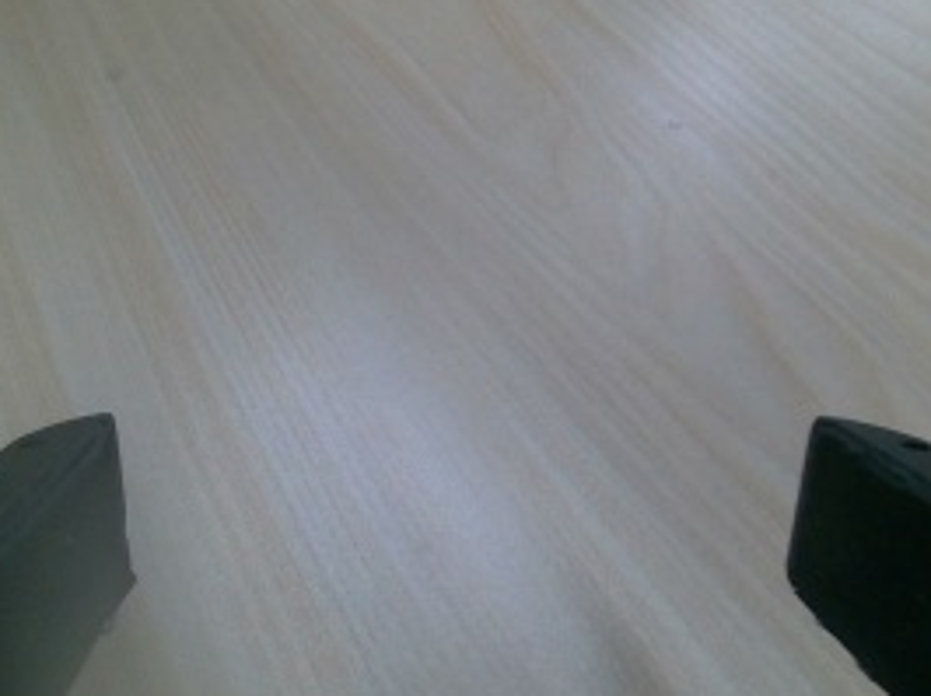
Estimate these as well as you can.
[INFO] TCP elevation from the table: 1.6 in
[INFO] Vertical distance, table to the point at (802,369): 0.0 in
